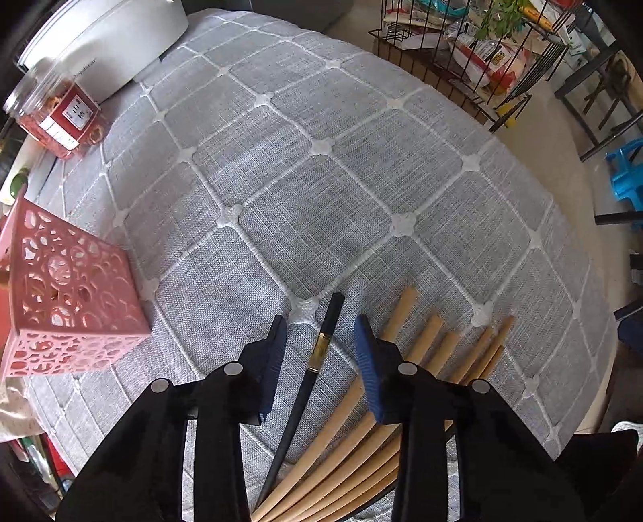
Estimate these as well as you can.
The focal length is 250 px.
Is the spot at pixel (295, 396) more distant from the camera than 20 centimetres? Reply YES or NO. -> NO
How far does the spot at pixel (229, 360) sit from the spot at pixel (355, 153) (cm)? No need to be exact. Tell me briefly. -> Looks like 14 centimetres.
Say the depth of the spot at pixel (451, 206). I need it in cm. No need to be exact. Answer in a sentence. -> That's 13 centimetres.
